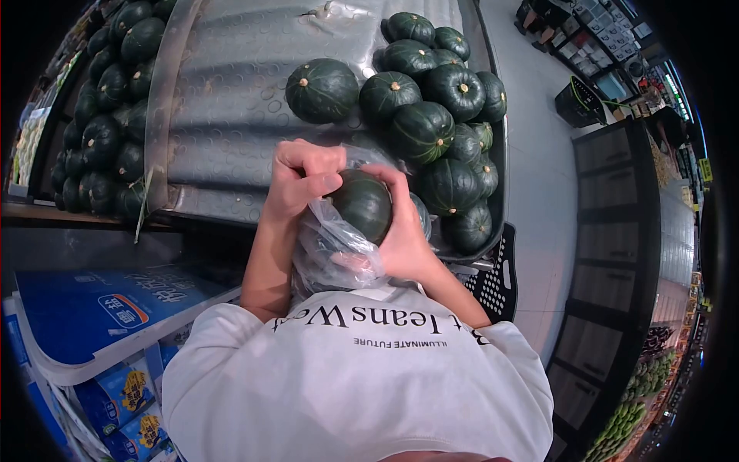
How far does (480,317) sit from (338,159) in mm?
296

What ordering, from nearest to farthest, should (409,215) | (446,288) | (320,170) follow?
(320,170) → (409,215) → (446,288)

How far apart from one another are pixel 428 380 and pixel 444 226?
0.950 ft

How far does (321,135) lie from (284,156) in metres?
0.183

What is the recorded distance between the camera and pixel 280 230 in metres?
0.269

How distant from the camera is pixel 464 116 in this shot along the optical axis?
28.5 cm

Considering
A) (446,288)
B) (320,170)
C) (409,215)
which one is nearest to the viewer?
(320,170)

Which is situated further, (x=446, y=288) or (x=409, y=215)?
(x=446, y=288)

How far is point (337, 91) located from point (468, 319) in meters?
0.348

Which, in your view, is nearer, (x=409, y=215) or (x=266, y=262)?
(x=409, y=215)

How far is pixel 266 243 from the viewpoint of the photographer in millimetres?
276

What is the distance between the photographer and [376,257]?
0.713 feet

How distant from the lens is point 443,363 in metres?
0.194

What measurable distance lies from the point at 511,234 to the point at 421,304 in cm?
85.8

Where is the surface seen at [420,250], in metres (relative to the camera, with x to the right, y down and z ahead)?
(0.068, 0.008, 0.248)

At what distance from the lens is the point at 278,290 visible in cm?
31.8

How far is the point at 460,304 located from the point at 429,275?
75mm

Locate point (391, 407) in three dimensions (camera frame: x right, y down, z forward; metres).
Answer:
(0.026, 0.126, 0.150)

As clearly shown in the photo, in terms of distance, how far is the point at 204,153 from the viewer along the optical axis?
0.368 meters

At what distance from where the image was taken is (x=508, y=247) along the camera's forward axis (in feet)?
2.932

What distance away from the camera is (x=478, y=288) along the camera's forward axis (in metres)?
1.028

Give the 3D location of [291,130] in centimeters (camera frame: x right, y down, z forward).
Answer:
(-10.7, -18.5, 34.6)
